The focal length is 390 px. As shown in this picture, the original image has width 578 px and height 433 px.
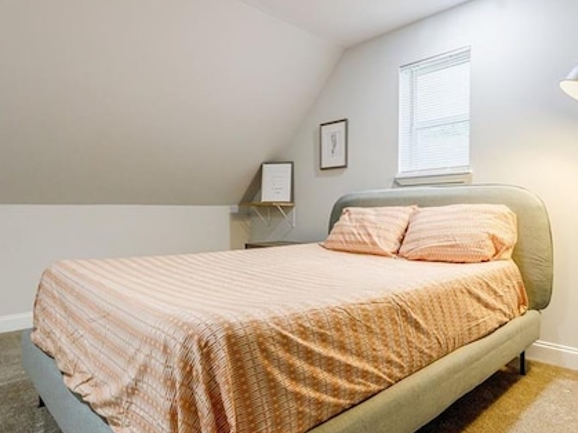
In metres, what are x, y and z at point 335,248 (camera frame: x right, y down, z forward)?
(0.35, 0.24, 2.82)

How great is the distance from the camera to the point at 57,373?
155cm

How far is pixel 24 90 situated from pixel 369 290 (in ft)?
8.86

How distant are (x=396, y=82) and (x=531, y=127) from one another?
1158 millimetres

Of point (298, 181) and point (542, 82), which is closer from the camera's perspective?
point (542, 82)

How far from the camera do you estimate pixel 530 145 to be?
8.05ft

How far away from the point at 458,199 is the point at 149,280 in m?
2.01

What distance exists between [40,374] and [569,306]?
2869 mm

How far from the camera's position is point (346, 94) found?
12.0 feet

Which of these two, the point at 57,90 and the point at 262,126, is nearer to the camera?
the point at 57,90

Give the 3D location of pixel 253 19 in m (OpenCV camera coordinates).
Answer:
(-0.26, -1.48, 3.09)

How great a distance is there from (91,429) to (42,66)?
2444 millimetres

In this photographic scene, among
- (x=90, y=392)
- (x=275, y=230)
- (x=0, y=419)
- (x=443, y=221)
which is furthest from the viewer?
(x=275, y=230)

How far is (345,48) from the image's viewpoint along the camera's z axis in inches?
146

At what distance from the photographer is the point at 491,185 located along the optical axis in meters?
2.53

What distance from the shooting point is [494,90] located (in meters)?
2.63

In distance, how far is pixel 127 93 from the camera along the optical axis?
3.13 meters

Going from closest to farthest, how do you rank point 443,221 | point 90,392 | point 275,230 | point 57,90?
1. point 90,392
2. point 443,221
3. point 57,90
4. point 275,230

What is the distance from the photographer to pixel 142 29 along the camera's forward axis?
2.81 metres

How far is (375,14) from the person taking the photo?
9.97 ft

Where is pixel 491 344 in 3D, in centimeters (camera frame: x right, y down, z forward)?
(97, 61, 175)

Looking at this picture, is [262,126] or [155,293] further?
[262,126]

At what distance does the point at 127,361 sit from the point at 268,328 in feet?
1.36
